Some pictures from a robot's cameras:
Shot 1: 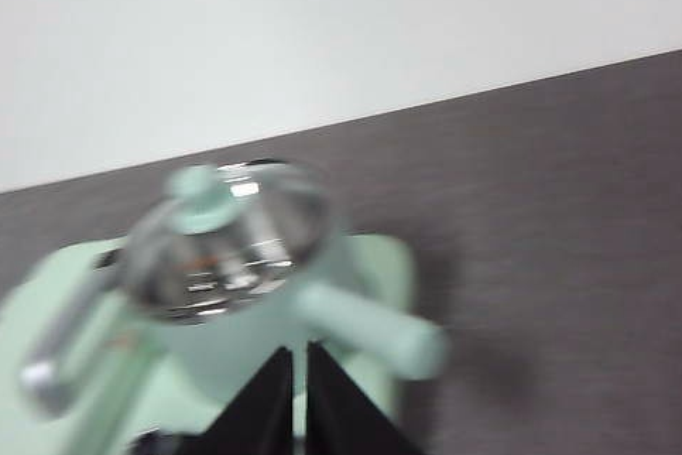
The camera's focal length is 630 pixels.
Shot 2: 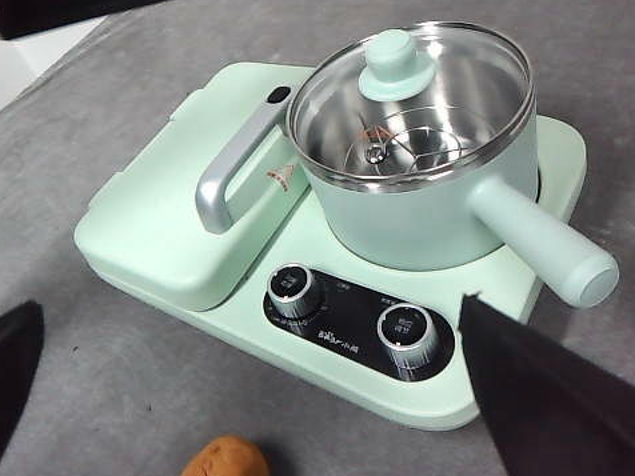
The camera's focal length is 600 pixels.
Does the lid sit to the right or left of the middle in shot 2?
right
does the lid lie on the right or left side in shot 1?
left
